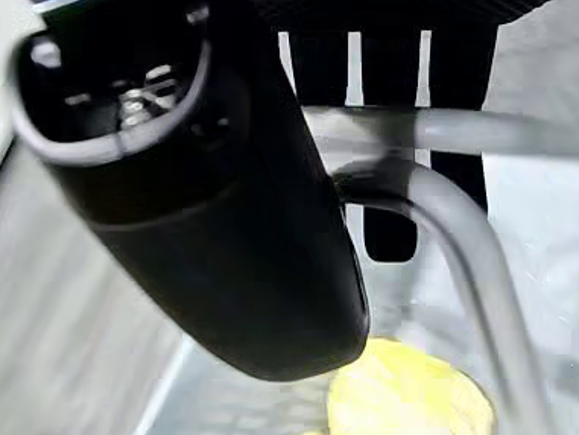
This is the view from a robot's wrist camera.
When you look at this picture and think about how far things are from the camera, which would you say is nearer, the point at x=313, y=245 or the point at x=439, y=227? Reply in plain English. Depth-wise, of the point at x=313, y=245 and the point at x=439, y=227, the nearer is the point at x=313, y=245.
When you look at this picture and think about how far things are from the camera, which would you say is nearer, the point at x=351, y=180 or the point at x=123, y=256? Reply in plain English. Depth-wise, of the point at x=351, y=180 and the point at x=123, y=256, the nearer is the point at x=123, y=256.
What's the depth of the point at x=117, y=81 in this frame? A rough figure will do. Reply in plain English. The distance from the camera to the point at x=117, y=81 is 6 centimetres.
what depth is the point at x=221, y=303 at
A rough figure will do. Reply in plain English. The camera depth at the point at x=221, y=303 is 7 centimetres.
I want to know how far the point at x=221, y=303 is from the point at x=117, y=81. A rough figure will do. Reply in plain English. The distance separating the point at x=221, y=303 and the point at x=117, y=81 is roughly 3 centimetres.
